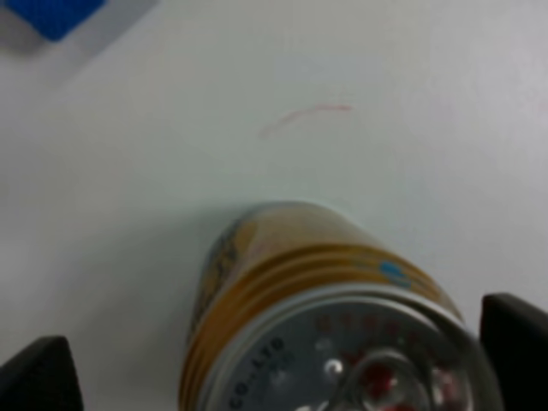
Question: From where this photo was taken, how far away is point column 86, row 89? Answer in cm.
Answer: 16.1

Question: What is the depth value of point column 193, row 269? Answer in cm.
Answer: 16.7

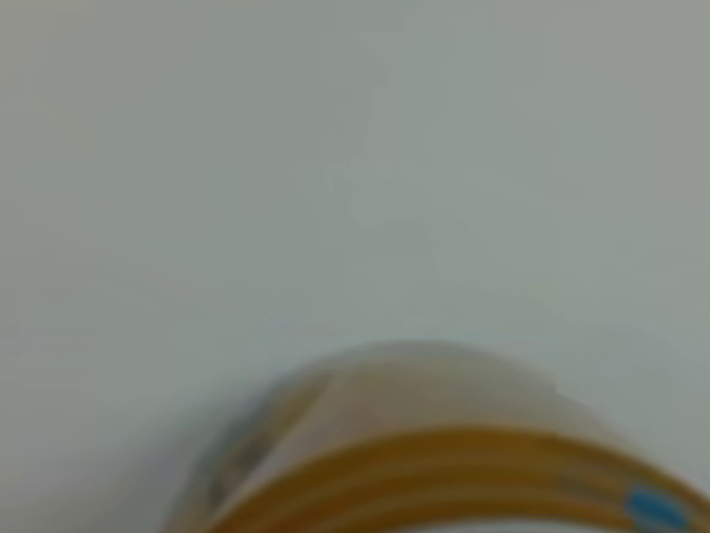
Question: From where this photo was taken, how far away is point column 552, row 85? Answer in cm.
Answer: 19.2

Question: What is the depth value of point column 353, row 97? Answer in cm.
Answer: 19.2

